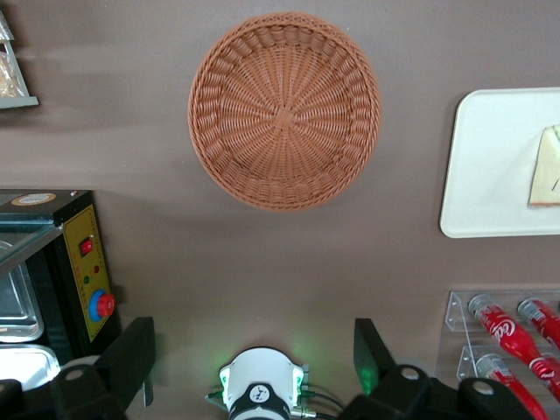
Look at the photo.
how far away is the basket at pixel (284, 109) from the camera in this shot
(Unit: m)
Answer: 0.550
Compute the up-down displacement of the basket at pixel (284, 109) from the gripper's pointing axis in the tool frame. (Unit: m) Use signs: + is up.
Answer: 0.155
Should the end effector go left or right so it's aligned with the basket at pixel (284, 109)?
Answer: right
